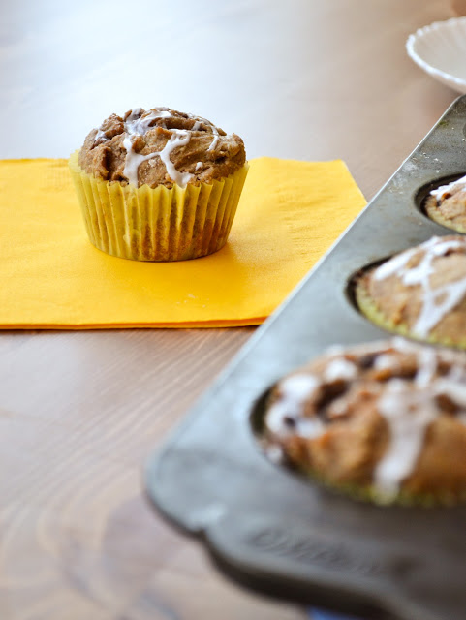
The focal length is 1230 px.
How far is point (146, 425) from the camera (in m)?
0.391
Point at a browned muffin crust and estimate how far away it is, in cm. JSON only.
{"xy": [156, 137], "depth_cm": 48.2}
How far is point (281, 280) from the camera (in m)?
0.482
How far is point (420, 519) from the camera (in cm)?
32.2
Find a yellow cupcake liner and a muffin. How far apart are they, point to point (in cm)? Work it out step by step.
Yellow cupcake liner: at (158, 215), depth ≈ 48.4 cm
Muffin: at (159, 185), depth ≈ 47.6 cm
Offset in the image plane ≈ 1.1 cm
Depth offset = 48.4 - 47.6 = 0.8 cm
Total distance = sqrt(offset in the image plane^2 + depth offset^2) = sqrt(1.1^2 + 0.8^2) = 1.4 cm
